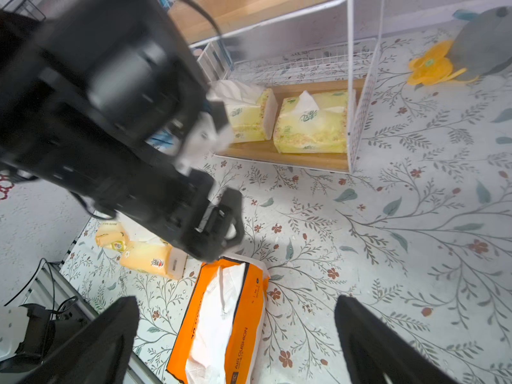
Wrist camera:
the tissue located at <312, 120> distance from lens	0.353 m
the tissue located at <312, 120> left/right of gripper	right
wrist-cam vertical offset from the tool axis to the tissue located at <312, 120>	up 0.023 m
